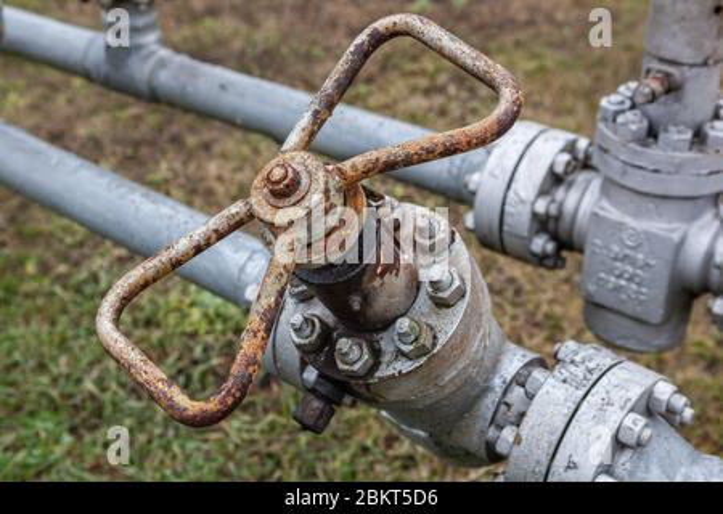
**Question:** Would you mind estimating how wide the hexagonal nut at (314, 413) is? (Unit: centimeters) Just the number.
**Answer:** 3.2

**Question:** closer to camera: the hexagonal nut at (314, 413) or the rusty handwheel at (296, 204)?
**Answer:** rusty handwheel

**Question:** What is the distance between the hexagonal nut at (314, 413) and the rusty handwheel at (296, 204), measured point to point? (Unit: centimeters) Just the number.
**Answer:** 28.4

